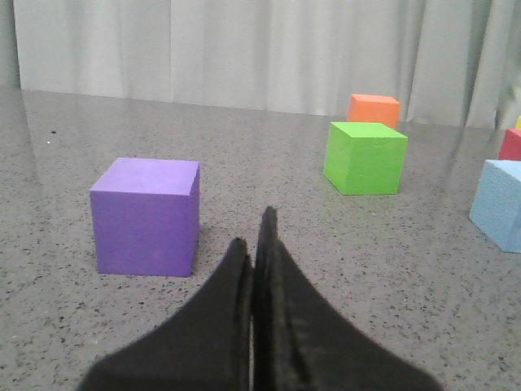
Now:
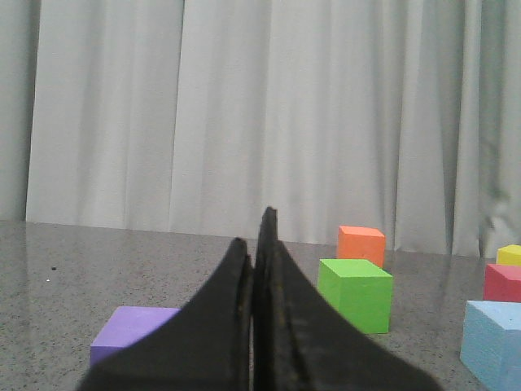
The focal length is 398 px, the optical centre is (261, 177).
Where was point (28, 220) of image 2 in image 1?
[24, 88]
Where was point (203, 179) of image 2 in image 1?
[205, 44]
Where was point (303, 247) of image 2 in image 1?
[311, 118]
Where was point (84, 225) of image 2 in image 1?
[82, 93]
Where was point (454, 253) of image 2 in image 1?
[469, 125]
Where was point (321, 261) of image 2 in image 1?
[332, 124]
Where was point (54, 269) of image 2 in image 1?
[54, 132]
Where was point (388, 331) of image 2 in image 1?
[397, 193]
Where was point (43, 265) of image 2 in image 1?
[42, 129]
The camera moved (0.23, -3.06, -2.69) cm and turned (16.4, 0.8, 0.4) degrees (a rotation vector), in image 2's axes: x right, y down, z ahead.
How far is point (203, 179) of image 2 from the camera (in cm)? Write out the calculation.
In image 1: (205, 44)
Lens distortion: small
Without the rotation = (205, 44) rotated by (-16.4, -0.8, -0.4) degrees = (202, 163)
Parallax in y = 163 - 179 = -16 px
Pixels from centre = 163 - 177 = -14 px
Depth = (focal length · move down - pixels from centre · move ahead) / parallax = (398 · (-3.06) - (-14) · (-2.69)) / (-16) = (-1217.88 - 37.66) / (-16) = -1255.54 / (-16) = 78.5 cm
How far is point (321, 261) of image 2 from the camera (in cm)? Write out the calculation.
In image 1: (332, 124)
Lens distortion: small
Without the rotation = (332, 124) rotated by (-16.4, -0.8, -0.4) degrees = (326, 238)
Parallax in y = 238 - 261 = -23 px
Pixels from centre = 238 - 177 = 61 px
Depth = (focal length · move down - pixels from centre · move ahead) / parallax = (398 · (-3.06) - 61 · (-2.69)) / (-23) = (-1217.88 - (-164.09)) / (-23) = -1053.79 / (-23) = 45.8 cm
